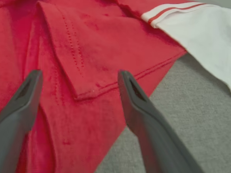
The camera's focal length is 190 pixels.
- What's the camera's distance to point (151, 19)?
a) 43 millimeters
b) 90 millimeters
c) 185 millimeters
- c
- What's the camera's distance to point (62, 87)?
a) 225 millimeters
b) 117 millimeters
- b
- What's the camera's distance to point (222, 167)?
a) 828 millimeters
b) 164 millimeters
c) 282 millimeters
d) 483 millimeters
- b
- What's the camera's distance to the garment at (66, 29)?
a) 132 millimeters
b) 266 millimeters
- a
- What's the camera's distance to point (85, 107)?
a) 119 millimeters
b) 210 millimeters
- a
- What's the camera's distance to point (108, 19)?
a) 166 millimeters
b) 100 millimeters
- a
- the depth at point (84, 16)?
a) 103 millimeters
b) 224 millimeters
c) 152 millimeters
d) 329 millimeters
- c
